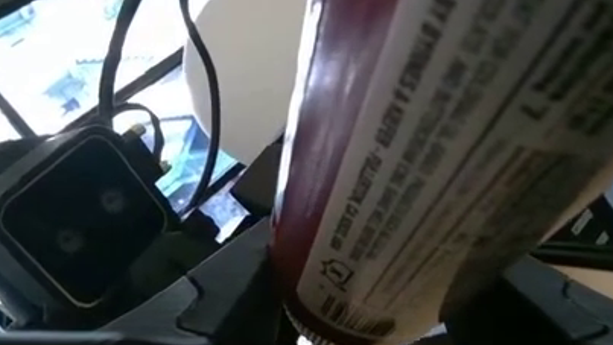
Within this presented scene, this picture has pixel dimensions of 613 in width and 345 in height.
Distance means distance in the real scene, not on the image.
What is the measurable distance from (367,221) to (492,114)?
0.023 m

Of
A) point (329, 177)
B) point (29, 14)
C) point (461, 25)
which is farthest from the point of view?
point (29, 14)

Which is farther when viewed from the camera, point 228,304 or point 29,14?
point 29,14

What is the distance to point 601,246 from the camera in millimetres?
454

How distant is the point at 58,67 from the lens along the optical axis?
7.976ft

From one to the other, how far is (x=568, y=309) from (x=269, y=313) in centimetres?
4.8

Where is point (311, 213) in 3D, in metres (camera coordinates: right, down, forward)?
(0.001, 0.006, 0.071)

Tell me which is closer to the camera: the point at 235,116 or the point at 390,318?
the point at 390,318

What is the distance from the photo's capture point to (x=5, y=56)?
2.374 m

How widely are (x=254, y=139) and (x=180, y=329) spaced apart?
37.5 cm

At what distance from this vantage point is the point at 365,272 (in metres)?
0.072

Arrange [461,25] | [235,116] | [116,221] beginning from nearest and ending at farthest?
1. [461,25]
2. [116,221]
3. [235,116]

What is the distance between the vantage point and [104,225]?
0.170 m

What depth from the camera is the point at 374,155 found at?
5.6cm

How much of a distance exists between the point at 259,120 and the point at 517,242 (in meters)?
0.379

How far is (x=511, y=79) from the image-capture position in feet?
0.142

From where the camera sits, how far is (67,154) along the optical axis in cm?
16.4

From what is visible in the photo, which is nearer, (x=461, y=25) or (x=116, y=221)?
(x=461, y=25)

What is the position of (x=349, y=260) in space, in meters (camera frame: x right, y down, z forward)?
(0.006, 0.013, 0.072)

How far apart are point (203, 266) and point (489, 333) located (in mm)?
49

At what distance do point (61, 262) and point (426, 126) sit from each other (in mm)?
145

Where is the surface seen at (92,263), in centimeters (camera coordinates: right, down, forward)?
(-7.2, 3.1, 16.5)

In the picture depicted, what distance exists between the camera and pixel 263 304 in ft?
0.283
